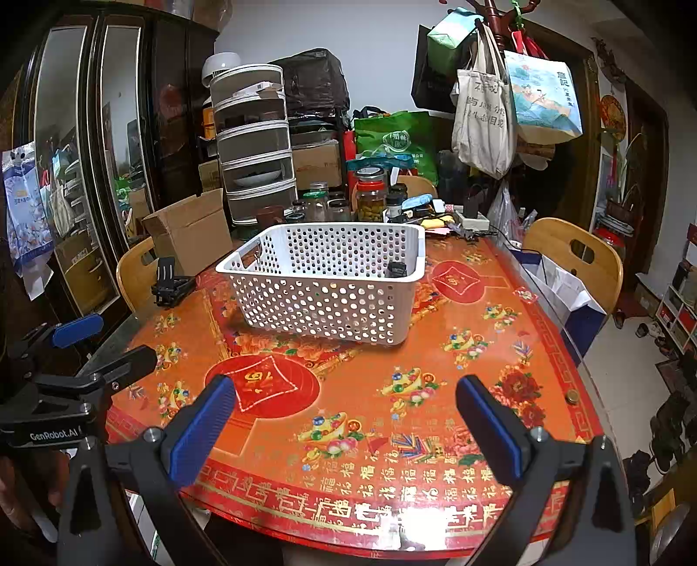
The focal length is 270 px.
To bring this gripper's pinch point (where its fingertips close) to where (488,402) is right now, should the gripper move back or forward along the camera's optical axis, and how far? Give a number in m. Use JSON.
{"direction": "back", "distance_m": 0.055}

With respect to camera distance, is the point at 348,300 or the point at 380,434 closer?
the point at 380,434

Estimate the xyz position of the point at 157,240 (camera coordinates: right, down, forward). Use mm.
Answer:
(-499, -153, 572)

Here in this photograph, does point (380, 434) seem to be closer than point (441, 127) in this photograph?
Yes

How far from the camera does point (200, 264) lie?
0.66 m

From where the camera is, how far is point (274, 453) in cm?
25.7

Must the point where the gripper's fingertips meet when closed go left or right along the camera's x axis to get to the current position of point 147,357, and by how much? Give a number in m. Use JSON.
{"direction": "left", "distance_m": 0.125}

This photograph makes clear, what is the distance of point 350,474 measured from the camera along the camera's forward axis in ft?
0.77

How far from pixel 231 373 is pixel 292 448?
15.8 centimetres

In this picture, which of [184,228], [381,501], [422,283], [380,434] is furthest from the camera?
[184,228]

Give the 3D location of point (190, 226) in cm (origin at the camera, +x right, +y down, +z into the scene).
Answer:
(-40.5, -18.7, 59.6)

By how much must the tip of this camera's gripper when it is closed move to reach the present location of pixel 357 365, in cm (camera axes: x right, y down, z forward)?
(1.6, 5.6, 23.5)

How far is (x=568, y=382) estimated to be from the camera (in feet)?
0.89

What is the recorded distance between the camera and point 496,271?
0.55 meters

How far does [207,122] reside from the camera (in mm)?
1049

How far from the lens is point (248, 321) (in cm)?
42.5

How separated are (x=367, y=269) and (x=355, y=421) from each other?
31.0cm

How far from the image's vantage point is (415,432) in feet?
0.88

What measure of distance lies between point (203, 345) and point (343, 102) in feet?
3.91

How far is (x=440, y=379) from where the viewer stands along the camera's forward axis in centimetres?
32.6

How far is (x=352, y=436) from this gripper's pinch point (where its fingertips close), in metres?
0.19

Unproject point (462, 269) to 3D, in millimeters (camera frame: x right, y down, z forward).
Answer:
(265, -66, 561)

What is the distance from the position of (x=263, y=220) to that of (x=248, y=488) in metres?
0.65

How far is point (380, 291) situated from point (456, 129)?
0.83 meters

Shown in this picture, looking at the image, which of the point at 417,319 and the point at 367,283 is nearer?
the point at 367,283

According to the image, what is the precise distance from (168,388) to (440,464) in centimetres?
39.2

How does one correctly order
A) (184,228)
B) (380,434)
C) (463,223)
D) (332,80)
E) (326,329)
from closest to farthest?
(380,434)
(326,329)
(184,228)
(463,223)
(332,80)
